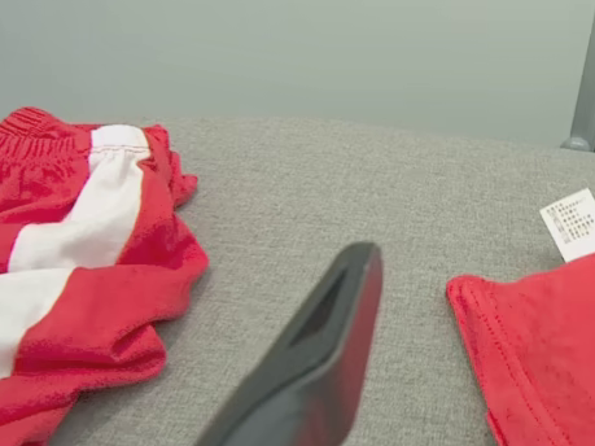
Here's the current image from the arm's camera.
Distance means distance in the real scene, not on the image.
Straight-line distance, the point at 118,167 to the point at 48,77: 59.2 centimeters.
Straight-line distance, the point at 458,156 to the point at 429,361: 19.3 centimeters.
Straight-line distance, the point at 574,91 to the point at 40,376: 63.4 centimeters.
